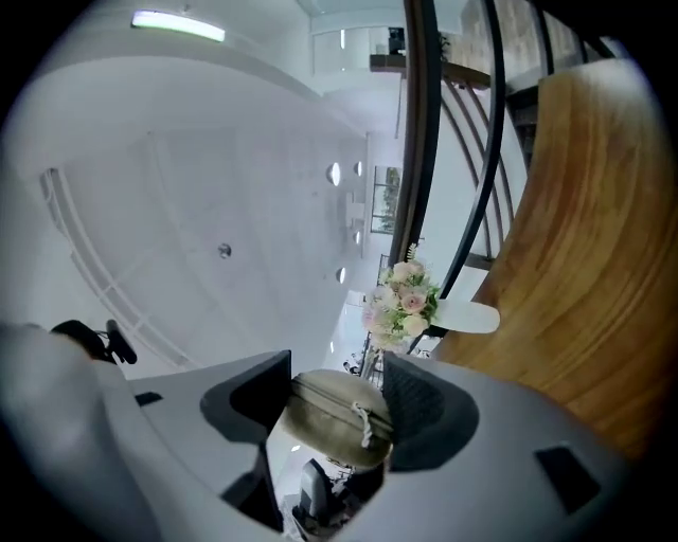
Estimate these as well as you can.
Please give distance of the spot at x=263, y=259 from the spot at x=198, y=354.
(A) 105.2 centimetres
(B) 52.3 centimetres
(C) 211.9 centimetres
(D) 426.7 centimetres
C
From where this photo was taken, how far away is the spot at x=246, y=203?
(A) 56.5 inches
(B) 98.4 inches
B
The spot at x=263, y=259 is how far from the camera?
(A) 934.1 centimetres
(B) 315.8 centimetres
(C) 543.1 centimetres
B
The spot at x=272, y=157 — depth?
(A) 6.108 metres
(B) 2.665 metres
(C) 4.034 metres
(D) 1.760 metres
B
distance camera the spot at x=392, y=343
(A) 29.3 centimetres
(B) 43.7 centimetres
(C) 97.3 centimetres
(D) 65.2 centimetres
A
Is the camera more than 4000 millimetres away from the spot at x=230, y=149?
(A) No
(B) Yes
A
